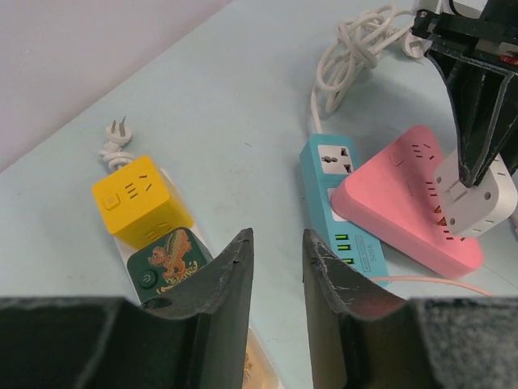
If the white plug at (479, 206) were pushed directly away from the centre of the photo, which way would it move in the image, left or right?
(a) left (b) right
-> b
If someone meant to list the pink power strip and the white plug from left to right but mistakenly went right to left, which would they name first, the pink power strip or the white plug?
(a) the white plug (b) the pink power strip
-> a
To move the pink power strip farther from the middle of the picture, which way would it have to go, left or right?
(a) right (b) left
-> a
